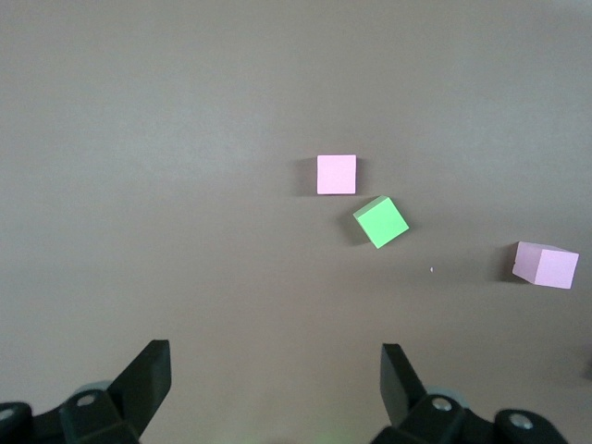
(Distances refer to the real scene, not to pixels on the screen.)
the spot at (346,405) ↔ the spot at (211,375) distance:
27 cm.
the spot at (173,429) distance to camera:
70 cm.
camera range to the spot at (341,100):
61 cm.
